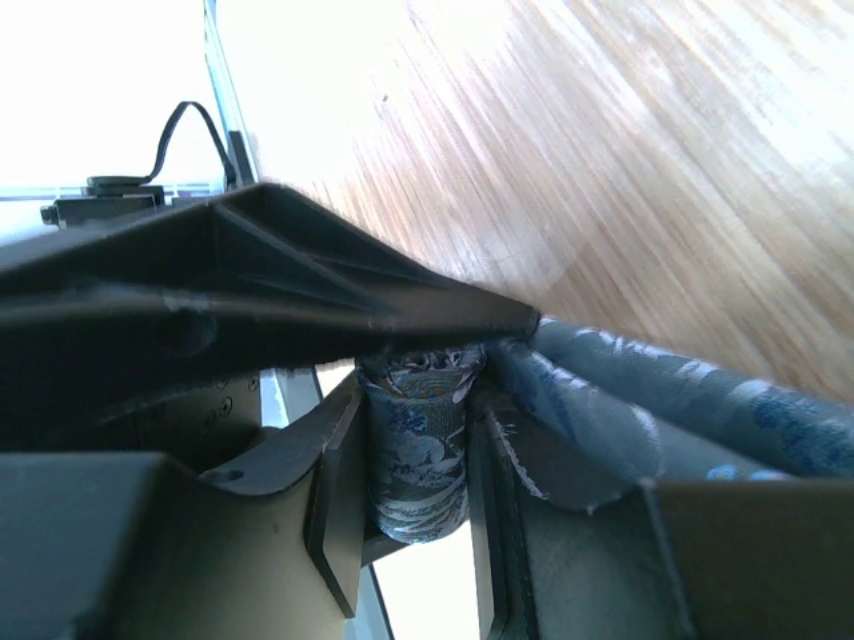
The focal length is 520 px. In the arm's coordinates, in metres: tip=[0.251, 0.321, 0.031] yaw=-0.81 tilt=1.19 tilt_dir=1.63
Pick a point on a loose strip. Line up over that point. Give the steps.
Loose strip: pixel (667, 400)
Spot straight below the gripper: (419, 382)
Offset right in the image ≈ 0.072 m
Offset up in the image ≈ 0.017 m, ignoring height (the point only appears below the landing spot because of the viewpoint)
Image right, in the arm's axes = (cos(yaw), sin(yaw)) = (cos(-0.81), sin(-0.81)) = (0.689, -0.724)
Image up, in the arm's axes = (-sin(yaw), cos(yaw)) = (0.724, 0.689)
Move = offset right * image right + offset up * image up = 0.072 * (0.689, -0.724) + 0.017 * (0.724, 0.689) = (0.062, -0.040) m
Target = tip + move = (0.251, 0.321) + (0.062, -0.040) = (0.313, 0.281) m
Length of the move = sqrt(0.062^2 + (-0.040)^2) = 0.074 m
Lined up before moving (within 0.02 m)? 0.074 >= 0.02, so no
